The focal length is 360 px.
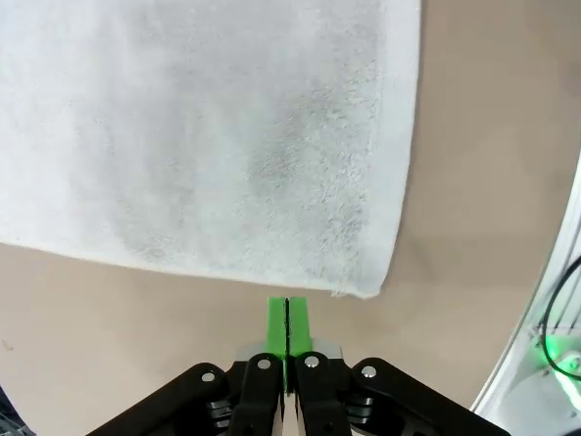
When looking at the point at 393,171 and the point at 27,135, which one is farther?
the point at 27,135

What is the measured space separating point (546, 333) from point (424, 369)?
25.7 centimetres

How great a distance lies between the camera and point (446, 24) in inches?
5.59

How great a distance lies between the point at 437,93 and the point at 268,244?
0.122 m

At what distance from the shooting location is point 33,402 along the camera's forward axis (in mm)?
361

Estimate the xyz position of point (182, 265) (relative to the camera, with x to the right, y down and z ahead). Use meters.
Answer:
(-0.068, 0.030, 0.217)

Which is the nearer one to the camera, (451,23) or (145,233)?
(451,23)

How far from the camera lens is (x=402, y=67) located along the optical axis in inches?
6.07

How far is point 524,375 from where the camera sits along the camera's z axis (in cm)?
36.5

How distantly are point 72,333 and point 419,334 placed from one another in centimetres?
28.8

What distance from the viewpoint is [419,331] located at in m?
0.209

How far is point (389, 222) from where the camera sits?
0.185 m

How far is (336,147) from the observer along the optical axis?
17.5 centimetres

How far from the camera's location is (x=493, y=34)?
0.139 m

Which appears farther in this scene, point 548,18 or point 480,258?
point 480,258

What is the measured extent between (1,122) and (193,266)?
0.190m

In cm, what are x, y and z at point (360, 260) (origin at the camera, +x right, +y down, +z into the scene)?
(3.9, 2.4, 19.6)

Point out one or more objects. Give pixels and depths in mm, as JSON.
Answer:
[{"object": "brown table", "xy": [485, 179], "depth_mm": 168}, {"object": "cream-white towel", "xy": [192, 130], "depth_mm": 182}]
